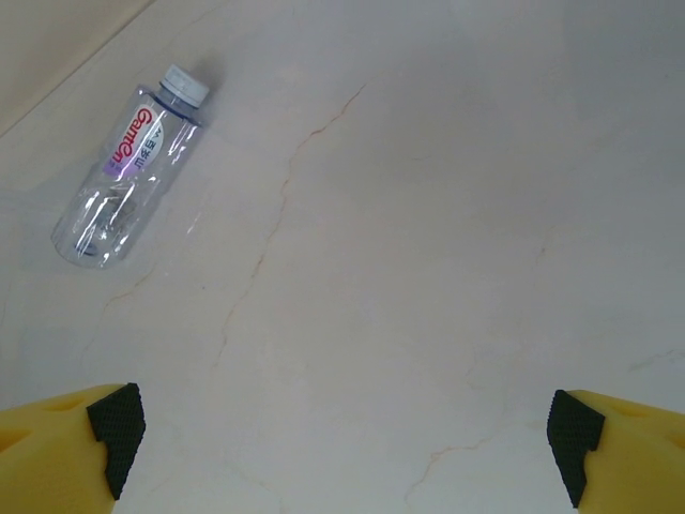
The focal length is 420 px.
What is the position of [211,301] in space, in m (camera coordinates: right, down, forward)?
(-0.097, 0.033, 0.315)

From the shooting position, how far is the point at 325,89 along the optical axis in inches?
11.32

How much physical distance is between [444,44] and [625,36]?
91mm

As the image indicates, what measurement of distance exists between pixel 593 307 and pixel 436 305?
2.88 inches

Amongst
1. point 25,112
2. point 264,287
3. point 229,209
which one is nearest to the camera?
point 264,287

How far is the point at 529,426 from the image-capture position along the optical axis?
19.3 centimetres

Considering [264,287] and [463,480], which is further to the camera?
[264,287]

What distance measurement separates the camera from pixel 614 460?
0.244 feet

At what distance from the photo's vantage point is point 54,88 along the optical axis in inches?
20.63

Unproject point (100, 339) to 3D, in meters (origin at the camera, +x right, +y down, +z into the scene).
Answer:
(-0.221, 0.076, 0.384)

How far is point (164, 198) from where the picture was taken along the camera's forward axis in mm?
365

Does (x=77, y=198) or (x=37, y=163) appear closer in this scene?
(x=77, y=198)

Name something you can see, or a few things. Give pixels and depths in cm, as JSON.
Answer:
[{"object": "bottle", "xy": [128, 172], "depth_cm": 32.3}]

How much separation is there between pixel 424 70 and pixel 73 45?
46.0 centimetres

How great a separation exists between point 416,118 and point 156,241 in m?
0.243

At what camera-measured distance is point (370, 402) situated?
23.6cm

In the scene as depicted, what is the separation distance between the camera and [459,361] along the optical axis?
0.703ft

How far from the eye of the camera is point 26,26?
461 mm
